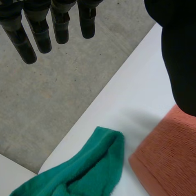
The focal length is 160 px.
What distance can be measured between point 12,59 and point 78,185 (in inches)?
17.67

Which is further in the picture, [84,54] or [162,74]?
[84,54]

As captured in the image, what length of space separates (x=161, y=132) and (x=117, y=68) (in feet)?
1.342

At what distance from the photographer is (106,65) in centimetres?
59.2

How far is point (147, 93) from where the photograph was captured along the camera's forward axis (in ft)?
1.071

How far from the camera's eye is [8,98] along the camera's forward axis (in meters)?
0.522

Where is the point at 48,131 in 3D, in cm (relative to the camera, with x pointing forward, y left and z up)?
(57.4, 17.9, -12.1)

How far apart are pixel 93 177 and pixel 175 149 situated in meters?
0.123

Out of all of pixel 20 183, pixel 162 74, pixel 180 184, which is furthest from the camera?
pixel 20 183

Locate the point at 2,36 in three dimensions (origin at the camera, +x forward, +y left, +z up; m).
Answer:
(0.489, 0.299, 0.194)

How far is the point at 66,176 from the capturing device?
0.844ft

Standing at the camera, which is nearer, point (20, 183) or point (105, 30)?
point (20, 183)

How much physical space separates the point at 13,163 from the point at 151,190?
511 mm

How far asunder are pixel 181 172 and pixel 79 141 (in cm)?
31.0

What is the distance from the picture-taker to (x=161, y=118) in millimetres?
249

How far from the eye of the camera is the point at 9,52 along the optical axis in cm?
50.2

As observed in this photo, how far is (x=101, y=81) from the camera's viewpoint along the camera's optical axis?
0.597m

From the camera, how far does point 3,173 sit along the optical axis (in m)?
0.466

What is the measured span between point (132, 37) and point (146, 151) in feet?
1.589

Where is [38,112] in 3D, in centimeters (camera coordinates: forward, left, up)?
(55.5, 20.9, -5.2)

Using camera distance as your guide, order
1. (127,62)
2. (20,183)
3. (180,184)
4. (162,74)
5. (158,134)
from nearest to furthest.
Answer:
(180,184) < (158,134) < (162,74) < (20,183) < (127,62)

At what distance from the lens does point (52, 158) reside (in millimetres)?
534

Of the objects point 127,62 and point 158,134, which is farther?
point 127,62
